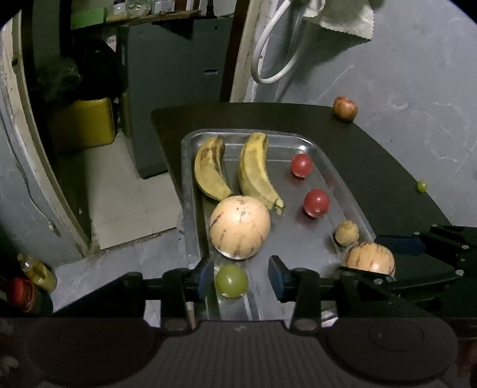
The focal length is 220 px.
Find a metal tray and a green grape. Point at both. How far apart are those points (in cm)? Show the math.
Metal tray: at (303, 241), depth ≈ 22.1 cm
Green grape: at (231, 278), depth ≈ 15.8 cm
Difference across the image ≈ 7.4 cm
Depth difference = 22.1 - 15.8 = 6.3 cm
Total distance = √(difference across the image² + depth difference²) = √(7.4² + 6.3²) = 9.7 cm
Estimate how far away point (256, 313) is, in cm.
16.6
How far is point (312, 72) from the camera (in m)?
0.56
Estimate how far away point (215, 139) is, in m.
0.25
